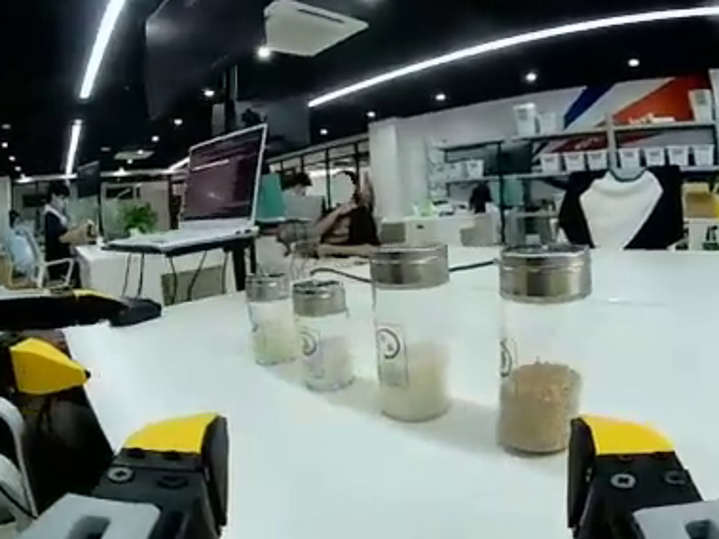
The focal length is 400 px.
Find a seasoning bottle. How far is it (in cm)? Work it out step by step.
Pixel: (319, 300)
Opposite edges: (298, 338), (350, 330)
Size in pixels = √((350 - 298)² + (338 - 330)²) = 53 px
Actual size ≈ 4.5 cm
Depth = focal length × actual size / size in pixels = 400 × 4.5 / 53 = 34.0 cm
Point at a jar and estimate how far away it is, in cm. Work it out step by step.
Pixel: (408, 272)
Opposite edges: (376, 333), (444, 333)
Size in pixels = 444 - 376 = 68 px
Actual size ≈ 4.6 cm
Depth = focal length × actual size / size in pixels = 400 × 4.6 / 68 = 27.1 cm
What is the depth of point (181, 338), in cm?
46.7
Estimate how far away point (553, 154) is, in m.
5.142
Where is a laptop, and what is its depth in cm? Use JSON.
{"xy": [222, 166], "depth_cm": 94.8}
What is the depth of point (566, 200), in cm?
134.4
